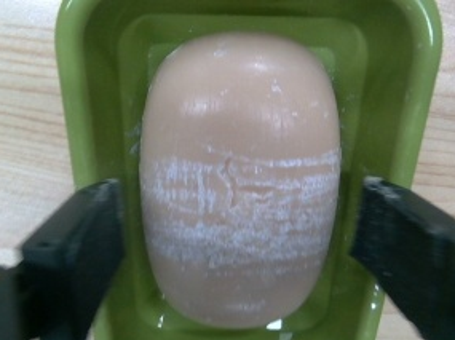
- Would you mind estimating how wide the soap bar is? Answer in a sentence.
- That'd be about 4.8 cm.
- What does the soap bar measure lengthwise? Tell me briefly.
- around 7.4 cm
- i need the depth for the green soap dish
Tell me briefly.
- Roughly 8.5 cm.
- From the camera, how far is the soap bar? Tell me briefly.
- Somewhere near 7.9 cm.
